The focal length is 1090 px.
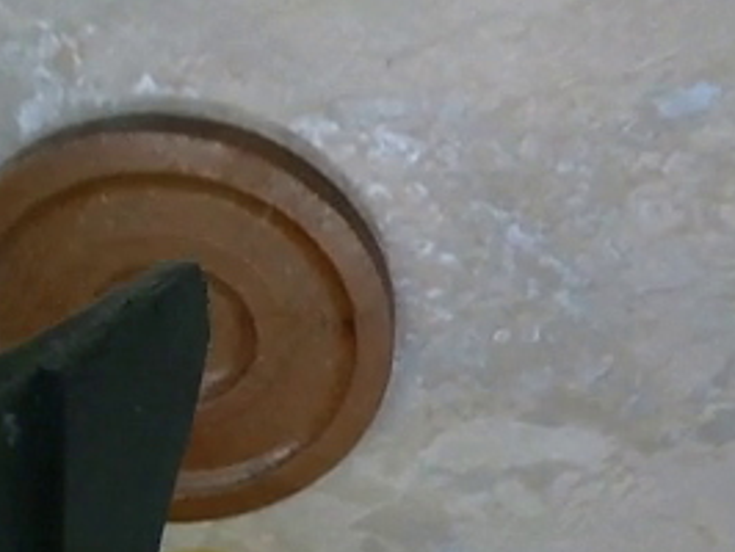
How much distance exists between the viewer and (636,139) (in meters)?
0.254

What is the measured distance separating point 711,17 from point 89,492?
18.1cm

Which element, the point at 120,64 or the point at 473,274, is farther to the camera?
the point at 473,274

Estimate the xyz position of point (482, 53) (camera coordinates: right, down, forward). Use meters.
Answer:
(0.026, -0.051, 0.245)

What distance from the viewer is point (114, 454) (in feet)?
0.405

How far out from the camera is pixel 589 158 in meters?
0.257

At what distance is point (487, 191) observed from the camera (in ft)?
0.858

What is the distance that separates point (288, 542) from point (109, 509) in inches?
7.84

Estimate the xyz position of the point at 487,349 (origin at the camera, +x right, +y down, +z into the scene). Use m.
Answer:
(0.031, 0.019, 0.283)

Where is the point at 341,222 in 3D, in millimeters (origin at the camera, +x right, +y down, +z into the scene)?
(-6, -13, 256)

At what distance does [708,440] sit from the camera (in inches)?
11.68

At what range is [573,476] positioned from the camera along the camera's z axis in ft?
0.994

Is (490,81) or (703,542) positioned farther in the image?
(703,542)

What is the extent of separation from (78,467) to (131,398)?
15 mm

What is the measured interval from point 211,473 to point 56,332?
177mm

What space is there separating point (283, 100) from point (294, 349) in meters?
0.062

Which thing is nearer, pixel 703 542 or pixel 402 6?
pixel 402 6

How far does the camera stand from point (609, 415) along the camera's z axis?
11.55 inches

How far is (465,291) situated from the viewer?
275 mm

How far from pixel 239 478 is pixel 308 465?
0.018 metres

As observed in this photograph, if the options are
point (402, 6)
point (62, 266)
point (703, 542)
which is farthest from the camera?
point (703, 542)

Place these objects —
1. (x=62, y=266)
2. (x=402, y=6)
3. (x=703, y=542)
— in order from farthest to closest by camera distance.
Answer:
(x=703, y=542) → (x=62, y=266) → (x=402, y=6)

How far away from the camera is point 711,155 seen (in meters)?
0.255
